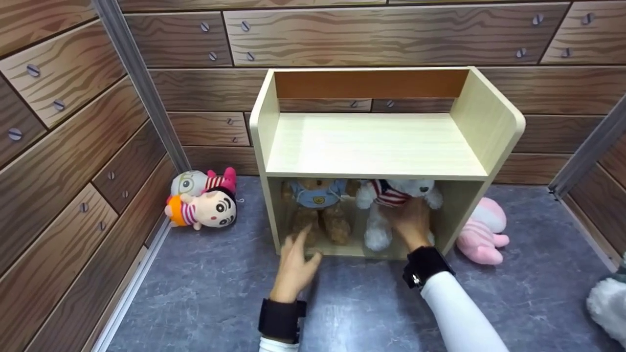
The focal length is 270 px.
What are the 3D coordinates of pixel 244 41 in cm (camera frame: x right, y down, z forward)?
(-13.7, -30.1, 62.0)

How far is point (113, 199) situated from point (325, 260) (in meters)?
0.53

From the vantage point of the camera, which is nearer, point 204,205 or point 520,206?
point 204,205

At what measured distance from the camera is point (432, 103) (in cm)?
68.0

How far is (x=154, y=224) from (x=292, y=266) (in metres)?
0.52

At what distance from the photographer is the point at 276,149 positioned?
1.704 feet

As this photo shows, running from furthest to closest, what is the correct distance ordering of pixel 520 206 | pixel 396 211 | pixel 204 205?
pixel 520 206, pixel 204 205, pixel 396 211

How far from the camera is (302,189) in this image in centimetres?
65.9

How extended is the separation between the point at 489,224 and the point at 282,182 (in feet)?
1.71

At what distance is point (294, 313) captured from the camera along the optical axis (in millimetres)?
456

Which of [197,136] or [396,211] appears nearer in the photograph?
[396,211]

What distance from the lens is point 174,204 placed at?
0.69 meters

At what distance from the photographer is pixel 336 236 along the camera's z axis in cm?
65.3

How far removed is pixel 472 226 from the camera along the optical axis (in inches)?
25.28

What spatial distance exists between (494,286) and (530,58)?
51.9 cm

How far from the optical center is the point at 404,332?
54.3 centimetres

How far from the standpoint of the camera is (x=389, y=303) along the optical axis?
22.93 inches

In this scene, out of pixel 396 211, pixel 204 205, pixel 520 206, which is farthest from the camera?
pixel 520 206

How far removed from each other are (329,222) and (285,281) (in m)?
0.23

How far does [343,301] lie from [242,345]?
9.00 inches

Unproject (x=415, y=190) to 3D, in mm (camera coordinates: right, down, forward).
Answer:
(229, 41, 542)

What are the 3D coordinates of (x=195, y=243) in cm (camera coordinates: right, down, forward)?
(-29.0, 19.7, 71.5)

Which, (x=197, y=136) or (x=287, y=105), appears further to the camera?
(x=197, y=136)
